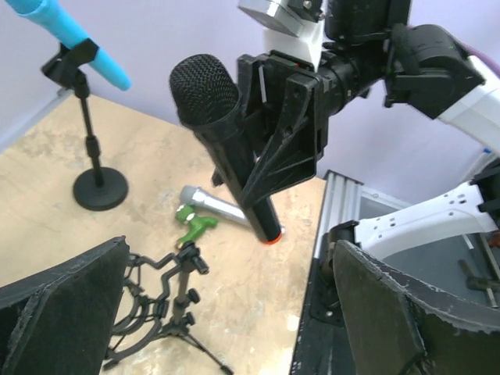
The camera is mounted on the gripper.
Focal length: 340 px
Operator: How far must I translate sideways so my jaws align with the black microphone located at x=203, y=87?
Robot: 22 mm to the left
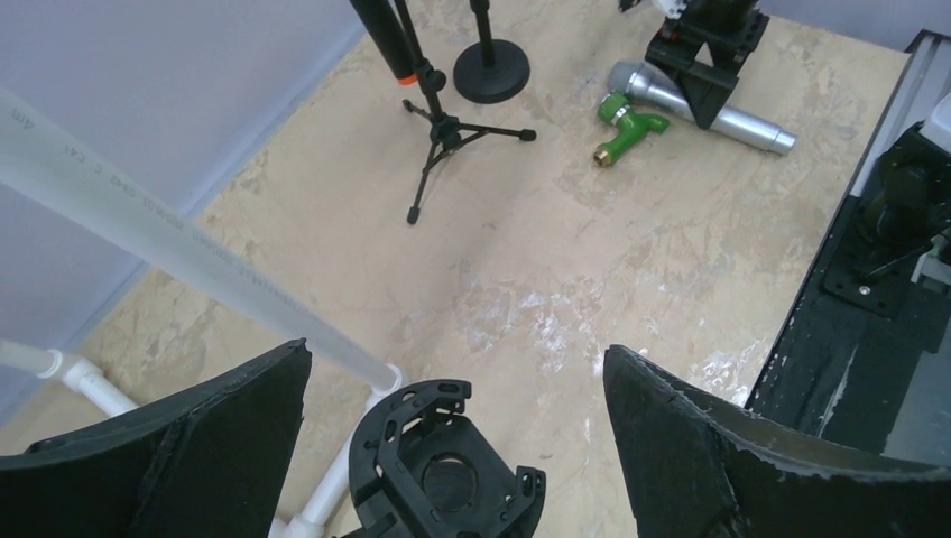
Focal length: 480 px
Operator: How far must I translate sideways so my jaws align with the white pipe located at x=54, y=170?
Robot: 138 mm to the left
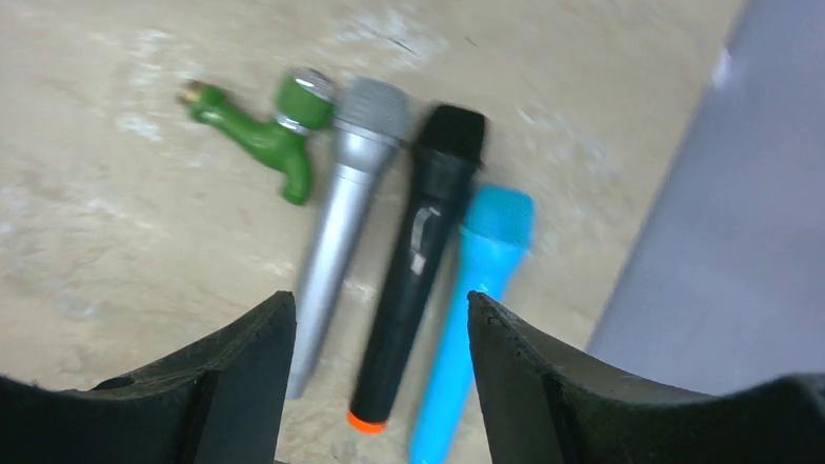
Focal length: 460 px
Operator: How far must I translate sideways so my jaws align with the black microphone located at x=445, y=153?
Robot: 38 mm to the right
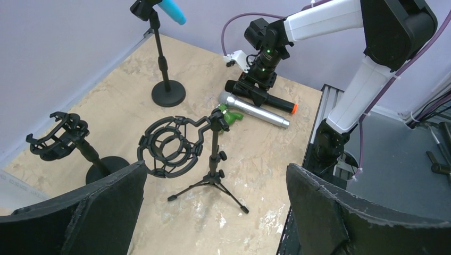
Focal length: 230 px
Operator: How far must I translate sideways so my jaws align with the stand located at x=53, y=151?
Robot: 332 mm to the left
